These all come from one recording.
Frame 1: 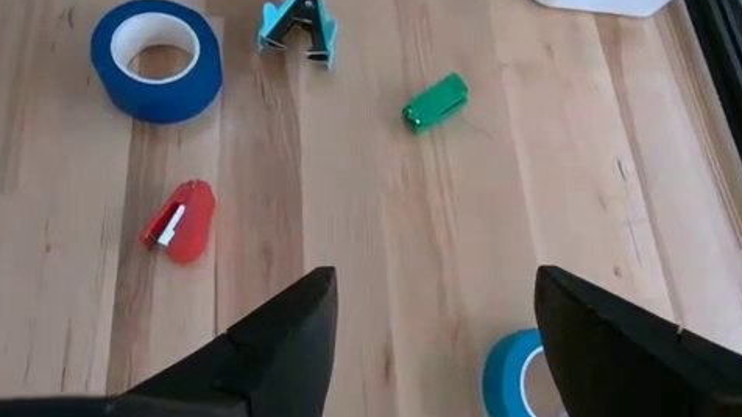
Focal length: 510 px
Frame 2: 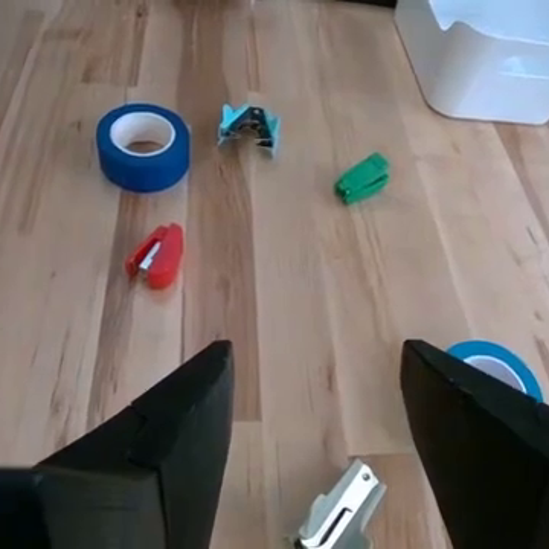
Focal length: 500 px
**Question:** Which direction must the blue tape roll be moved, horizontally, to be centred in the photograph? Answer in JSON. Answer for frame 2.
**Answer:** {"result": "right"}

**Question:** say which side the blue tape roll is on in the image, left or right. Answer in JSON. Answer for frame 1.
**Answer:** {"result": "left"}

